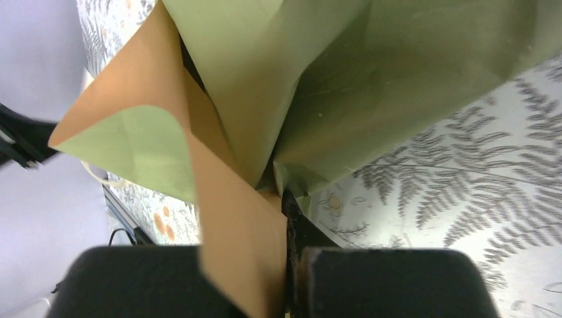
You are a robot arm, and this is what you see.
Prompt: How far off is point (378, 161) from the paper at (332, 79)? Roughly is fine.
Response: ~6 cm

Prompt: Which would the camera see as farther away: the paper at (332, 79) or point (378, 161)?
Response: point (378, 161)

Prompt: How far into the scene is point (403, 96), counting from the camera? Roughly is fine.
Response: ~15 cm

Prompt: If you stretched a string from point (535, 65) straight to point (546, 84), how long would it be? Roughly is fine.
Response: ~1 cm

Prompt: Point (44, 277) and point (82, 20): which of them is farther from the lens?
Response: point (44, 277)

Prompt: how far away is point (546, 84) from the camera in this shot
Roughly is fine.
Response: ~12 cm

